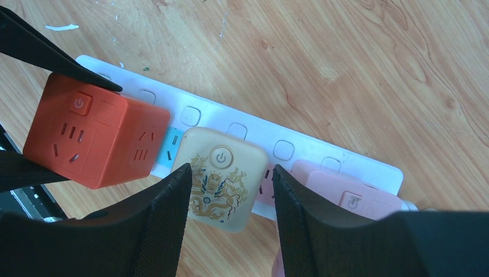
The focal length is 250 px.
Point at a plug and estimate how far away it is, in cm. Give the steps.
Location: (96, 135)
Edges: (79, 183), (111, 91)
Apparent size = sqrt((111 - 79)^2 + (183 - 91)^2) = 97 px
Real size: about 5.9 cm
Depth = focal length * real size / apparent size = 250 * 5.9 / 97 = 15.2 cm
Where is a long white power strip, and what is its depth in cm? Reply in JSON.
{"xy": [289, 146], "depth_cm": 20.1}
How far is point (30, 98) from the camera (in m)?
0.248
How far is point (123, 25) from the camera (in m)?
0.242
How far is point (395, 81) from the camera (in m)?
0.232
